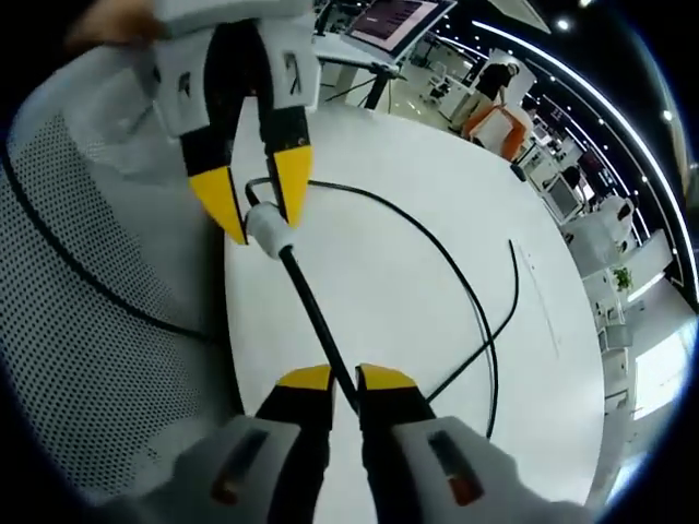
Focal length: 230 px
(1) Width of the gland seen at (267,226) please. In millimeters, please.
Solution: ~19 millimeters.
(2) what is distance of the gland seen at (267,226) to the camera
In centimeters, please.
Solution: ~11.2 centimeters.
